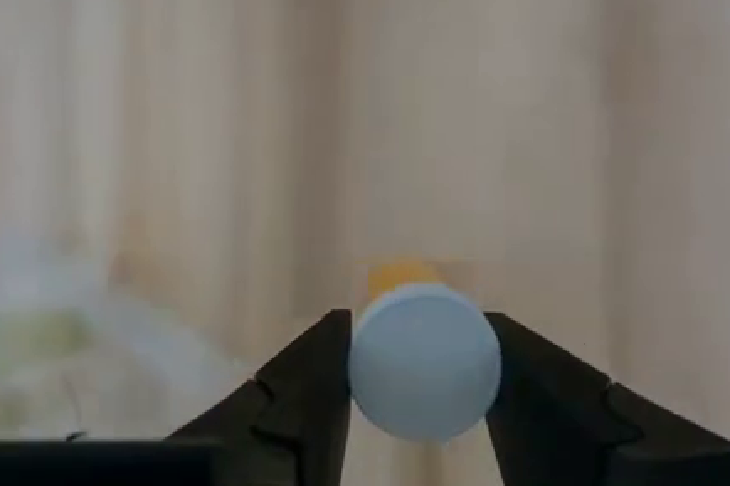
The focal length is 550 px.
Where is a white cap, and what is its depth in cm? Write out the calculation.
Position in the image: (423, 360)
Opposite edges: (424, 285), (424, 439)
Apparent span = 439 - 285 = 154 px
Physical span: about 2.6 cm
Distance = focal length * physical span / apparent span = 550 * 2.6 / 154 = 9.3 cm
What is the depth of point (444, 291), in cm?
9.0
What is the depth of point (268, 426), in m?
0.063
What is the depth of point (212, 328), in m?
0.259
